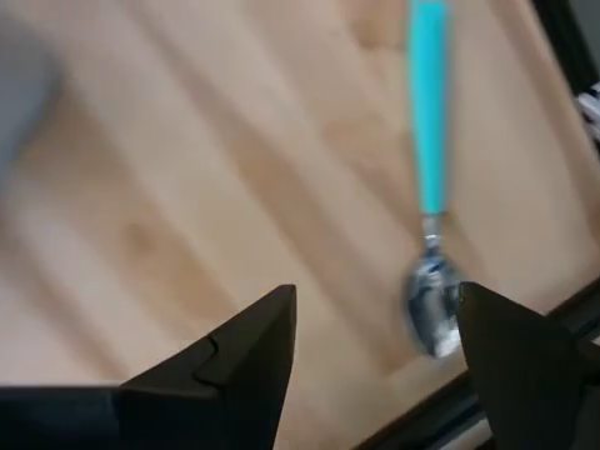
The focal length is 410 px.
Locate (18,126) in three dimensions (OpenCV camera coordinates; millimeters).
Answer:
(-135, -47, 210)

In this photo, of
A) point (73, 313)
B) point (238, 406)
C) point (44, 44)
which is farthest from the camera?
point (73, 313)

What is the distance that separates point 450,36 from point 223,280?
7.22 inches

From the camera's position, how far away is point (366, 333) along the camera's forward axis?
9.48 inches

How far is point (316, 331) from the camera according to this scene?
23.8 cm

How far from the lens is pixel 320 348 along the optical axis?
24.1cm

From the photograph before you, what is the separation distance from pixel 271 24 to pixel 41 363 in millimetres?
217

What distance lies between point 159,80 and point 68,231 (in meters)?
0.09

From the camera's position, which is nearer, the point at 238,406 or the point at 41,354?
the point at 238,406

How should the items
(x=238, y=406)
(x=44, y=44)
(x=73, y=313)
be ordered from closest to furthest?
(x=238, y=406) < (x=44, y=44) < (x=73, y=313)

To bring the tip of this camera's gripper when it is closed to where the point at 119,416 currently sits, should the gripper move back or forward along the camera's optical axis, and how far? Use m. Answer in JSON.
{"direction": "back", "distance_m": 0.070}

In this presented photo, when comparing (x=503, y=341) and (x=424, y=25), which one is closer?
(x=503, y=341)

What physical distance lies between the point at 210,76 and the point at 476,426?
0.25 m

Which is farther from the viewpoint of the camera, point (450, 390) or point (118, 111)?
point (450, 390)

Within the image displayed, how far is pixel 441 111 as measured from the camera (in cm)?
21.3

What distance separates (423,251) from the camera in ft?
0.77

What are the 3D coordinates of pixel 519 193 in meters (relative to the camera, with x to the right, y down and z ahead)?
(0.133, -0.019, 0.232)

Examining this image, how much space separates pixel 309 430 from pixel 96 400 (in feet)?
0.79

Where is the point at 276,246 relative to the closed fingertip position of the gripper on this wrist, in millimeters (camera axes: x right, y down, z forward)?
(-34, -8, 120)

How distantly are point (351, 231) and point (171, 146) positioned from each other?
10.5 centimetres

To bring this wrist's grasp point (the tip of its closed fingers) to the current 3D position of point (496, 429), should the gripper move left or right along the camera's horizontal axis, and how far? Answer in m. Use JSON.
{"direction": "right", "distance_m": 0.020}

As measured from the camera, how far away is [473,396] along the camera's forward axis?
236 millimetres

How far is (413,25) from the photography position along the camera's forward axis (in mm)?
206

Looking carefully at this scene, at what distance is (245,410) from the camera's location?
0.223ft

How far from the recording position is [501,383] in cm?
7.9

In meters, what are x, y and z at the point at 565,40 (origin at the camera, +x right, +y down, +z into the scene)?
(0.153, -0.107, 0.218)

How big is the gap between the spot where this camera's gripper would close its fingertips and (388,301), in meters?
0.14
